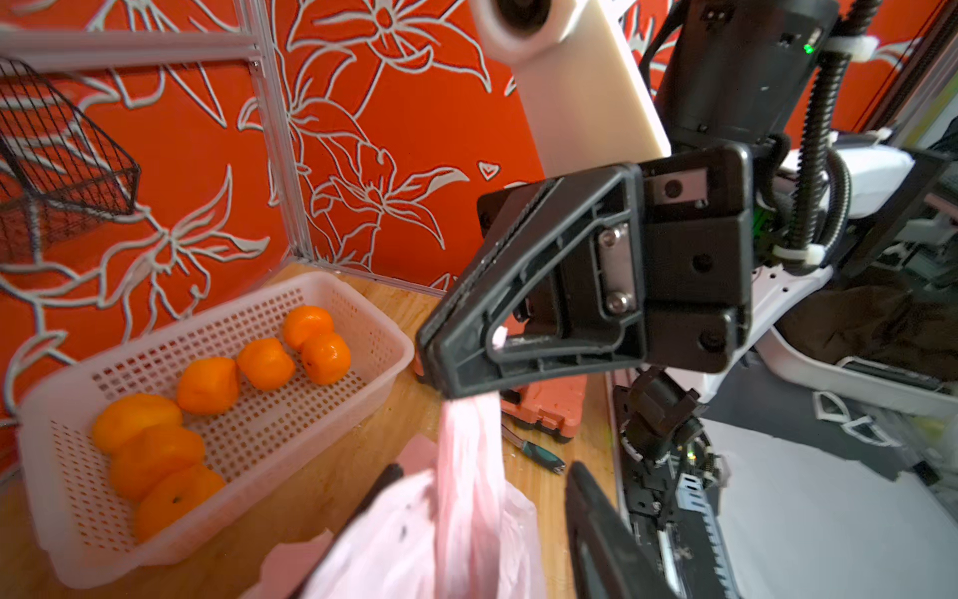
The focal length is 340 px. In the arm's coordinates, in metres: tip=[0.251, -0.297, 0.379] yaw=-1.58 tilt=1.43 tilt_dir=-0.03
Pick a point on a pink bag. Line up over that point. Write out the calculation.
Pink bag: pixel (466, 466)
Where the gripper would land: (485, 479)
Offset right in the image ~ -0.005 m
Offset up in the image ~ 0.000 m
Image right, in the arm's axes = (cos(yaw), sin(yaw)) = (cos(-1.58), sin(-1.58)) = (-0.009, -1.000)
Image up, in the arm's axes = (-sin(yaw), cos(yaw)) = (1.000, -0.009)
Move = offset right * image right + offset up * image up = -0.005 * (-0.009, -1.000) + 0.000 * (1.000, -0.009) = (0.000, 0.005) m
New position = tip + move = (0.251, -0.297) + (0.000, 0.005) = (0.251, -0.292) m
Length of the move = sqrt(0.000**2 + 0.005**2) = 0.005 m
Already lined up (within 0.02 m)? 0.005 < 0.02, so yes
